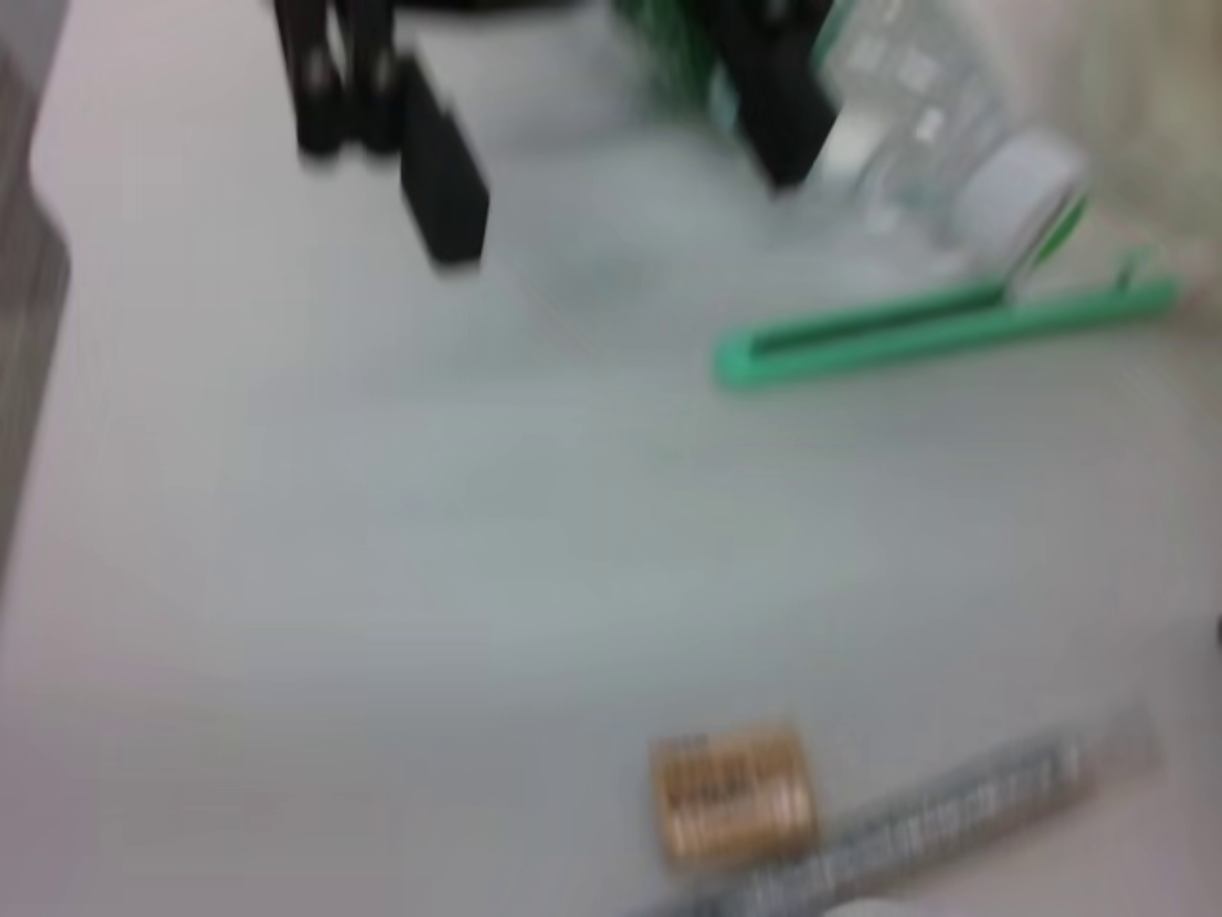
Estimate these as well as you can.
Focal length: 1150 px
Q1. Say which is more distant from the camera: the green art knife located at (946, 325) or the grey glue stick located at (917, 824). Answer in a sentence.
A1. Given the green art knife located at (946, 325) and the grey glue stick located at (917, 824), the farther one from the lens is the green art knife.

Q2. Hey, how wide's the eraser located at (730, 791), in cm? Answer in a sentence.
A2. The estimated width of the eraser located at (730, 791) is 3.2 cm.

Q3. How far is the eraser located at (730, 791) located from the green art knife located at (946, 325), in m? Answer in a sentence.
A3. The estimated distance from the green art knife located at (946, 325) to the eraser located at (730, 791) is 0.134 m.

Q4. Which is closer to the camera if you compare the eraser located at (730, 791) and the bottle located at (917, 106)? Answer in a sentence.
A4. From the camera's viewpoint, the closer of the eraser located at (730, 791) and the bottle located at (917, 106) is the eraser.

